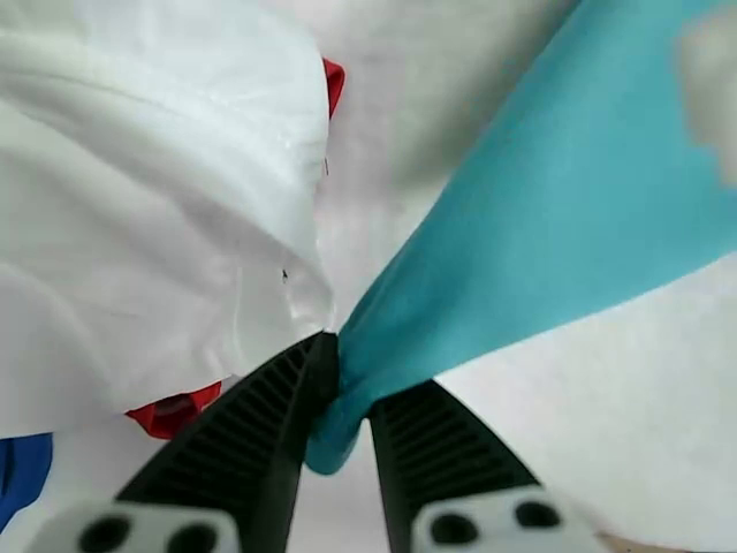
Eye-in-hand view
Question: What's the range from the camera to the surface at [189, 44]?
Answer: 5 inches

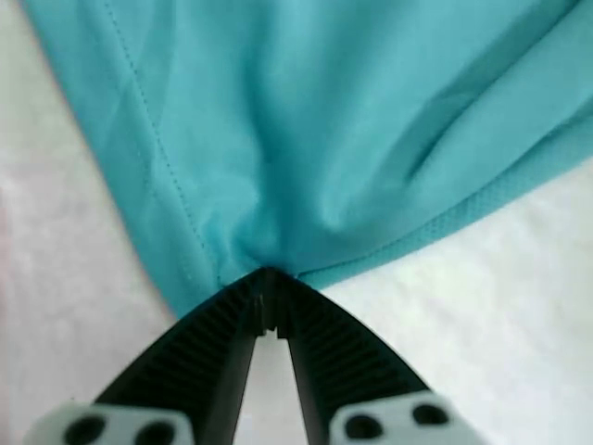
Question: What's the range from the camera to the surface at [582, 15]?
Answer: 4 inches

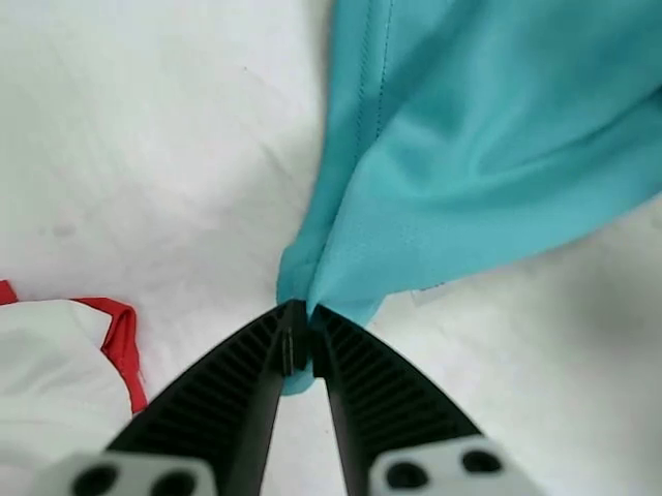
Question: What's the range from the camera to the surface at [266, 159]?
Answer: 7 inches

